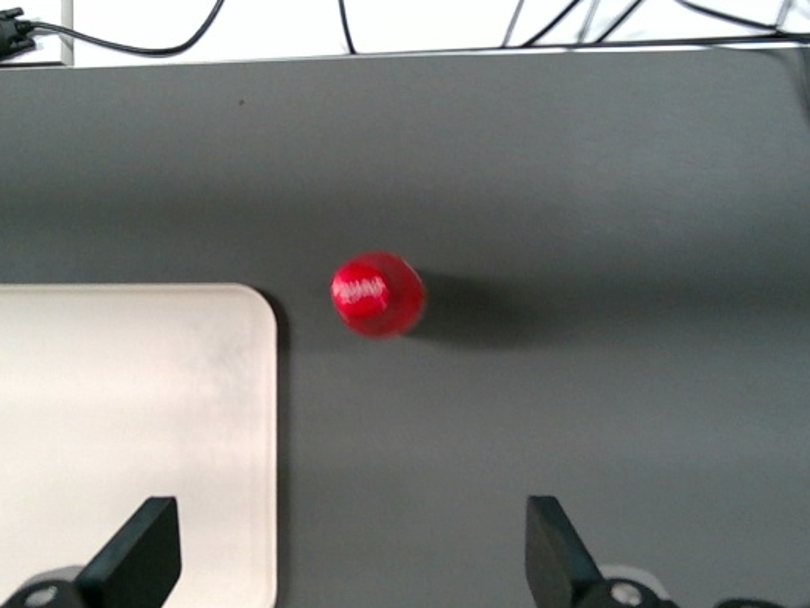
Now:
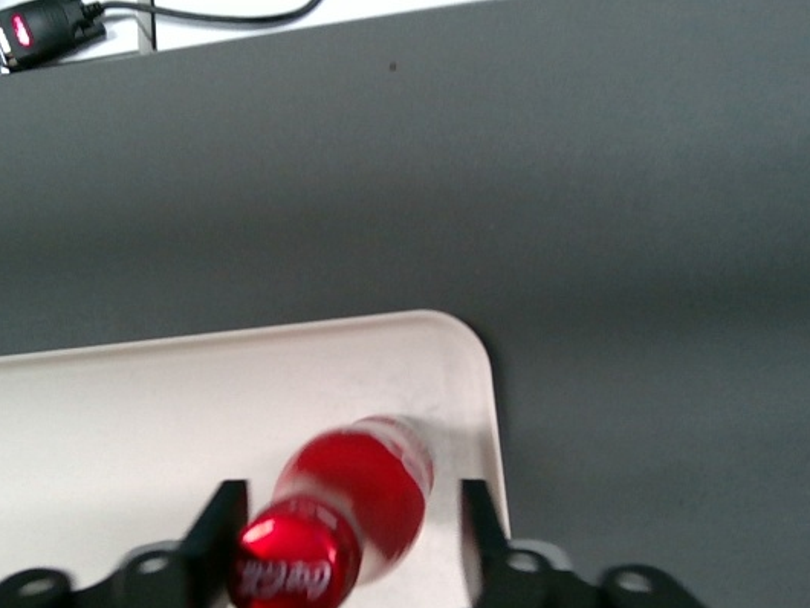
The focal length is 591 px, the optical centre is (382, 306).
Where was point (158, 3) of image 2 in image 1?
[76, 27]
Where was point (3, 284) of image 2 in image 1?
out of view
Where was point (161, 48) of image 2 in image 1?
[75, 63]
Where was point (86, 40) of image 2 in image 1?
[19, 49]
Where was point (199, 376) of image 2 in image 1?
[88, 313]
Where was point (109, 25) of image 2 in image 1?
[38, 38]
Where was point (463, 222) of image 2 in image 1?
[276, 225]
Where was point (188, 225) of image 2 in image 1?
[87, 205]
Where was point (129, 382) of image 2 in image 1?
[41, 312]
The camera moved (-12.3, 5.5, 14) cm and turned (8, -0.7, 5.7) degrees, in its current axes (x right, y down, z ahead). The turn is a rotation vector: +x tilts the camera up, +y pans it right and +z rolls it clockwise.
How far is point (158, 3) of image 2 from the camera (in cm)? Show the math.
Match in image 1: (76, 27)
Lens distortion: small
Corrected for the turn = (76, 27) rotated by (-8, 0.7, -5.7) degrees = (79, 152)
Shift in y = 152 - 3 = 149 px
Pixels from centre = 152 - 306 = -154 px
Depth = (focal length · move down - pixels from centre · move ahead) / shift = (591 · 5.5 - (-154) · 14) / 149 = (3250.5 - (-2156)) / 149 = 5406.5 / 149 = 36.3 cm
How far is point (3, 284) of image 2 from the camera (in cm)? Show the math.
Match in image 1: out of view, so can't triangulate
Depth by eye ≈ 34.3 cm
